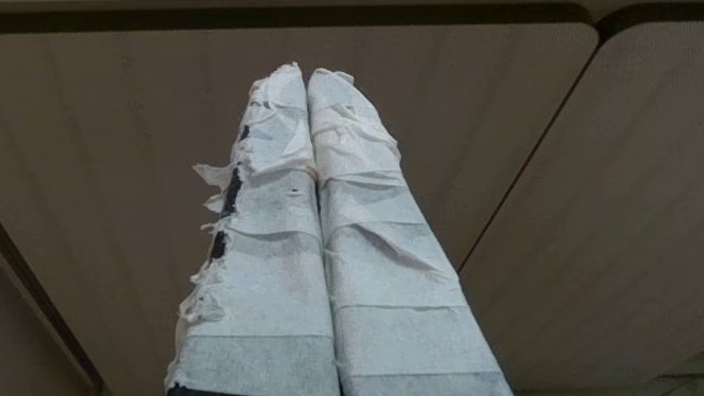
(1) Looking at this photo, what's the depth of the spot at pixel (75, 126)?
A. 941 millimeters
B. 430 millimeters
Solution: B
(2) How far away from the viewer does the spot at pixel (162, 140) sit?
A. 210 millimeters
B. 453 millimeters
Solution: B
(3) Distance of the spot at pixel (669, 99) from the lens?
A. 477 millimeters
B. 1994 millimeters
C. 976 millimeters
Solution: A
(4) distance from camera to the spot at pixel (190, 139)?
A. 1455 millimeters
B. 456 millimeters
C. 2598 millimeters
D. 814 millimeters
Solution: B
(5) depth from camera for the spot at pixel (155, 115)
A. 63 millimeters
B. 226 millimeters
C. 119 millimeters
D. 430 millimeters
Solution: D
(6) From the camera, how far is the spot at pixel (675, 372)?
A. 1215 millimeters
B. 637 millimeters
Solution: A
